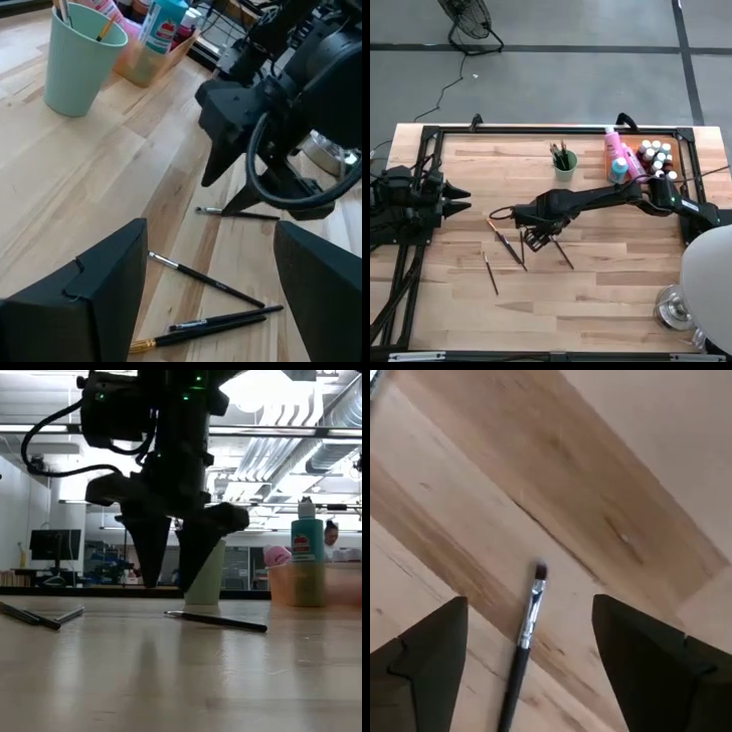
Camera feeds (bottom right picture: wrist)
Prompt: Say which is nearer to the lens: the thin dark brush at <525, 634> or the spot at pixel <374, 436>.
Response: It's the spot at pixel <374, 436>.

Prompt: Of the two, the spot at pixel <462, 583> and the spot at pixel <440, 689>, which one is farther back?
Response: Looks like the spot at pixel <462, 583>.

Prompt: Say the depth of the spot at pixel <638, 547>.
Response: Around 14 cm.

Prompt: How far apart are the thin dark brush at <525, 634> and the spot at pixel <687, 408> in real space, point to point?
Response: That's roughly 11 cm.

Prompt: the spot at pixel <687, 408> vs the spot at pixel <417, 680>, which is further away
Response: I think the spot at pixel <687, 408>.

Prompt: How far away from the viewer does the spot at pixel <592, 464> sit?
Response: Estimated at 13 cm.

